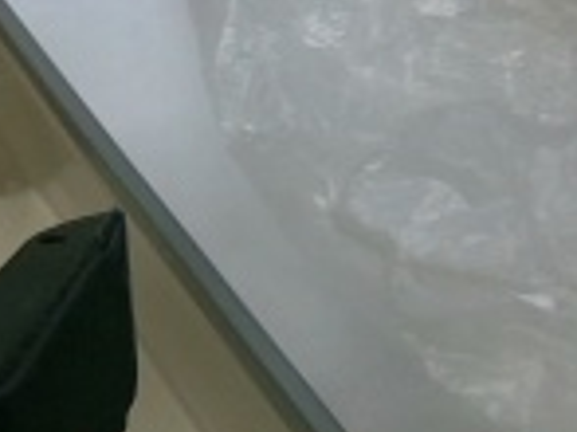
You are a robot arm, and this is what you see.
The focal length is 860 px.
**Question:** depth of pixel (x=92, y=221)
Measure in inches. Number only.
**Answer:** 3.8

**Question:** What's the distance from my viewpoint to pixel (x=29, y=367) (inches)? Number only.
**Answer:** 2.8

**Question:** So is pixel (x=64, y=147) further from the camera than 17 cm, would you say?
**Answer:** Yes.

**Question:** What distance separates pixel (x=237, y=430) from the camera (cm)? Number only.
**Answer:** 19.7

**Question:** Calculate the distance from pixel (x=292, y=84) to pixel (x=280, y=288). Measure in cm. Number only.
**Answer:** 6.4

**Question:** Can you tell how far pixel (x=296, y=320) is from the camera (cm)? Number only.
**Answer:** 25.7

